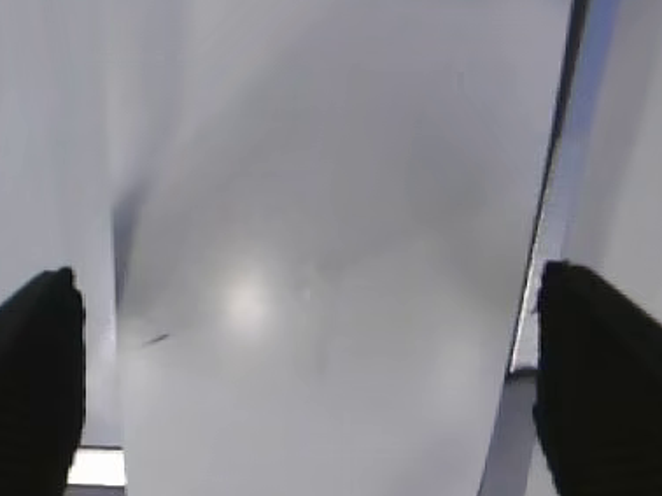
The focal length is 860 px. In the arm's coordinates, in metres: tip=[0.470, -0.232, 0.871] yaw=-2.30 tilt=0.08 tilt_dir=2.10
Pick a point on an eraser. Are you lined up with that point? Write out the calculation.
Eraser: pixel (337, 193)
Going straight down, the gripper lands at: (305, 287)
Error right in the picture ≈ 0.004 m
Error up in the picture ≈ 0.015 m
Picture right, in the arm's axes = (cos(yaw), sin(yaw)) = (cos(-2.30), sin(-2.30)) = (-0.666, -0.746)
Picture up, in the arm's axes = (-sin(yaw), cos(yaw)) = (0.746, -0.666)
Move = error right × picture right + error up × picture up = 0.004 × (-0.666, -0.746) + 0.015 × (0.746, -0.666) = (0.009, -0.013) m
New position = tip + move = (0.470, -0.232) + (0.009, -0.013) = (0.479, -0.245) m
Length of the move = √(0.009² + (-0.013)²) = 0.016 m
Lined up (within 0.02 m)? 0.016 < 0.02, so yes
